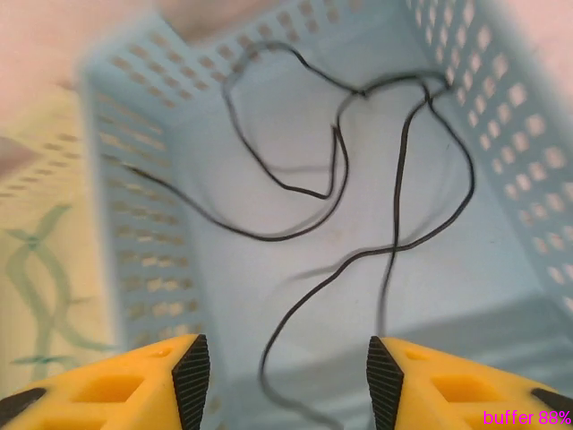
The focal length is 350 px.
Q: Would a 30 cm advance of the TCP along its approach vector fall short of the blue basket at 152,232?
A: no
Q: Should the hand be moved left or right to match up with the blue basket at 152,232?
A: left
